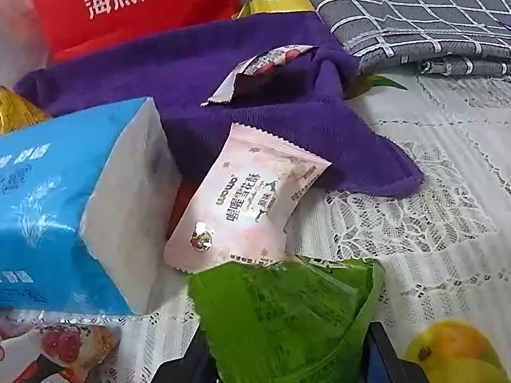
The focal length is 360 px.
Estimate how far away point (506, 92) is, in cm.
24.6
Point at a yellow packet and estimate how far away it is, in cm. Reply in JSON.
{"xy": [16, 112], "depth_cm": 22.4}
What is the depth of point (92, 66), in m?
0.315
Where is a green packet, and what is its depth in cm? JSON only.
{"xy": [285, 328], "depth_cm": 8.0}
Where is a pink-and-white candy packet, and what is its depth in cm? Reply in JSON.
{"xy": [237, 214], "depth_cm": 13.9}
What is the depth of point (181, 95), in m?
0.264
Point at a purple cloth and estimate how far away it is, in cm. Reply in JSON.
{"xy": [176, 68], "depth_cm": 30.4}
